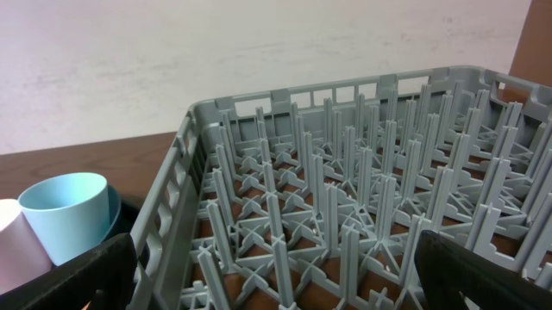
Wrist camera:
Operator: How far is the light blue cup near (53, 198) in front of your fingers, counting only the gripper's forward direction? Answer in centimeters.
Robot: Looks like 17.8 centimeters.
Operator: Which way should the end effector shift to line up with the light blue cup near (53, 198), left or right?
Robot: Left, no doubt.
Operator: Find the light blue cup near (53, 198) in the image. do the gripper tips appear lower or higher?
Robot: The gripper tips are lower in the image.
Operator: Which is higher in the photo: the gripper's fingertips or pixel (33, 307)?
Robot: In the photo, the gripper's fingertips appear higher than pixel (33, 307).
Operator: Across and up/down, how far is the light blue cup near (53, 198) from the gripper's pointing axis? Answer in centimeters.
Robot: You'd move 23.9 centimeters to the left and 9.7 centimeters down.
